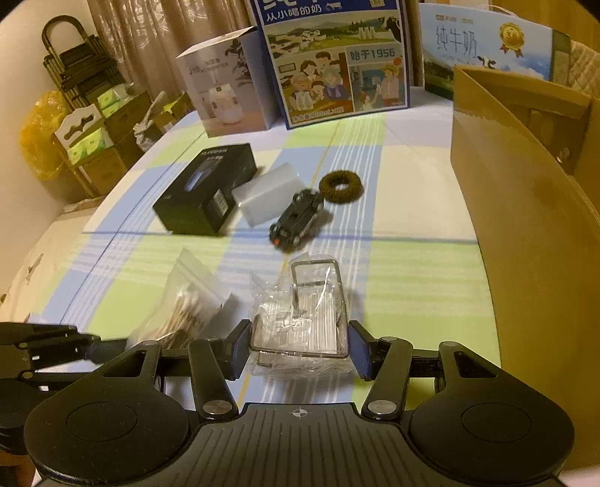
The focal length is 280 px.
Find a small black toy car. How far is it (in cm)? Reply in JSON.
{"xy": [292, 225], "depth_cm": 26.0}
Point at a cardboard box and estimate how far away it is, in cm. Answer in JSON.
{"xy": [197, 203], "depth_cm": 27.4}
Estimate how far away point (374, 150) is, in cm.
34.6
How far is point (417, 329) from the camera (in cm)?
18.7
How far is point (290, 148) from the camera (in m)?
0.391
